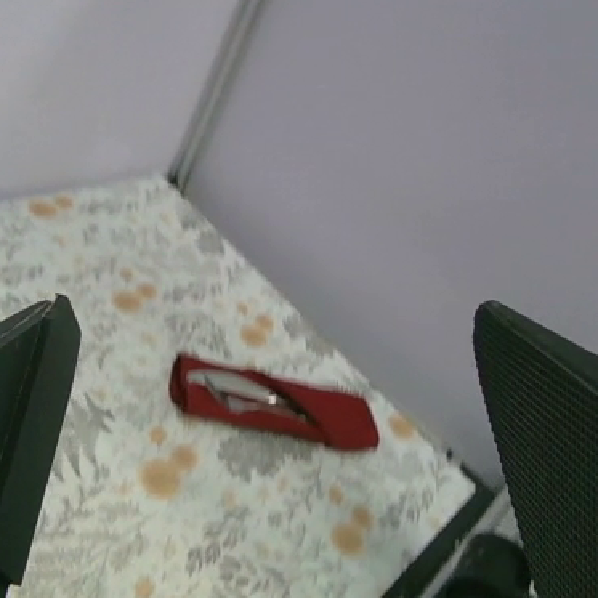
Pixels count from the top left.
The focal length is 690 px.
How wide do my fingers need to spread to hold the red cloth at pixel 340,425?
1) 4.2 cm 2) 6.7 cm 3) 10.5 cm
2
Give me the longest visible dimension of the red cloth at pixel 340,425.
1) 27.1 cm 2) 13.0 cm
1
